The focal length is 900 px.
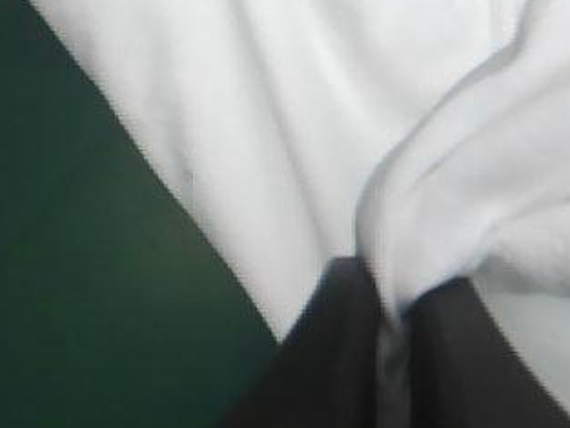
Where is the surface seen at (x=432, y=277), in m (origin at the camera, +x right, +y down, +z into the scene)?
(0.018, 0.008, 0.111)

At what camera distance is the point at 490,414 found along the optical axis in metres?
0.08

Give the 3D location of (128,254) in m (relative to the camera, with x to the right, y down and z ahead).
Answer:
(-0.056, 0.014, 0.341)

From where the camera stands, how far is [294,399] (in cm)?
8.7

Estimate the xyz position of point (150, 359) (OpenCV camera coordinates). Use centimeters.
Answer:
(-4.6, 4.9, 33.1)

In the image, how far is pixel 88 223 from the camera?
350 mm

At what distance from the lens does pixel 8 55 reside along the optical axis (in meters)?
0.38

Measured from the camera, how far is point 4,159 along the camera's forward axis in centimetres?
37.2

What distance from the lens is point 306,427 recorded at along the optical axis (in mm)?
82

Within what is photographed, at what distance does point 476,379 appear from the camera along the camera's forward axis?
89 mm

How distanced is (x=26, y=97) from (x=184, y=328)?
0.394ft

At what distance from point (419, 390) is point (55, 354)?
266 mm

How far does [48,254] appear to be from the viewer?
35.6 centimetres

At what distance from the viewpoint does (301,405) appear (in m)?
0.09
